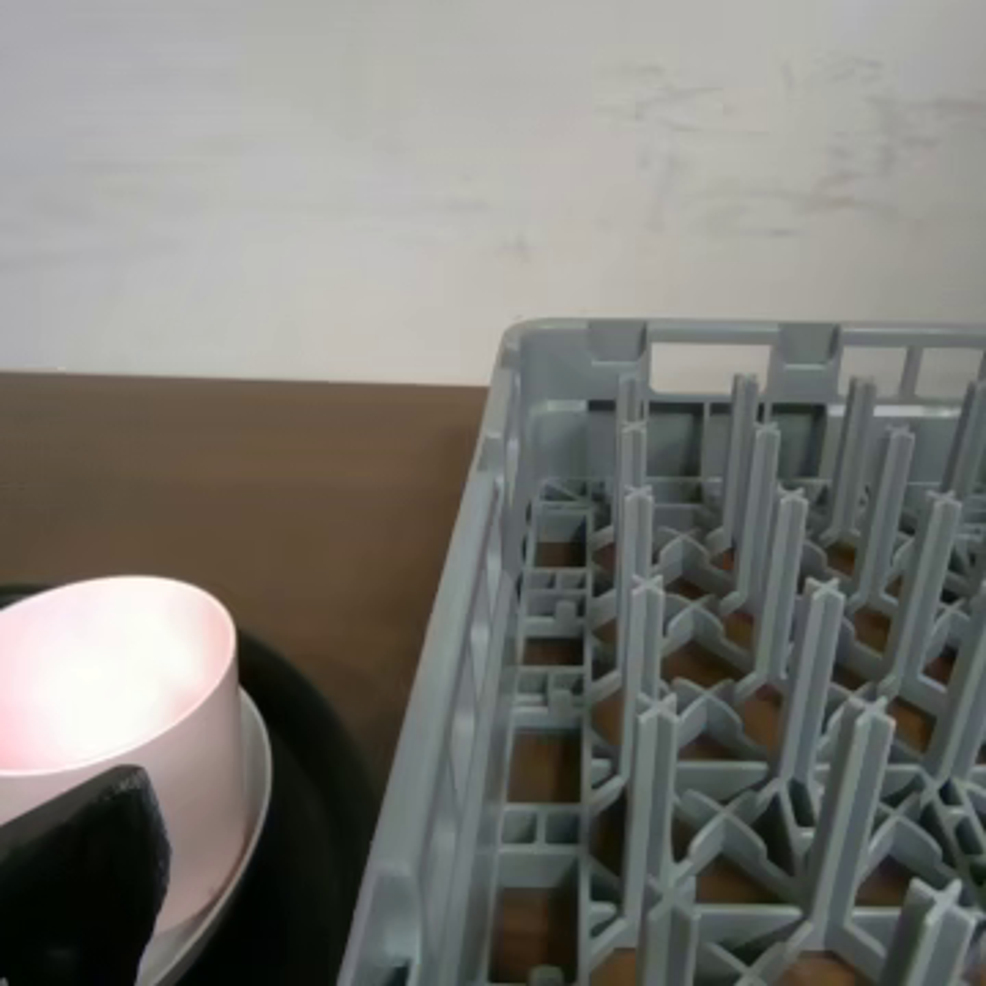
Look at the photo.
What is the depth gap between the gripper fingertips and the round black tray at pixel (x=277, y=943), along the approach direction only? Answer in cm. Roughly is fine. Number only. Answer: 11
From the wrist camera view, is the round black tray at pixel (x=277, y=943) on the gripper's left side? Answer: Yes
